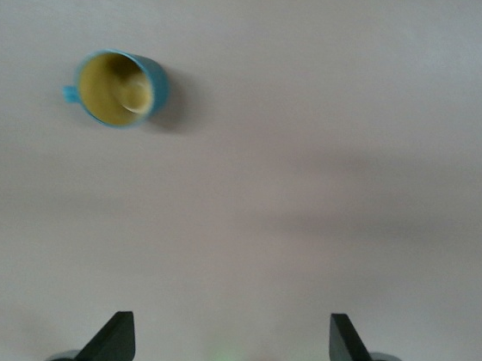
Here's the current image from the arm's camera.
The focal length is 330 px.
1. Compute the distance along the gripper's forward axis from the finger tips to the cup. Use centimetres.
30.5 centimetres
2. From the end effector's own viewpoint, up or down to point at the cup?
Up
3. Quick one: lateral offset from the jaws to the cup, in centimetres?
Left by 16.8 centimetres
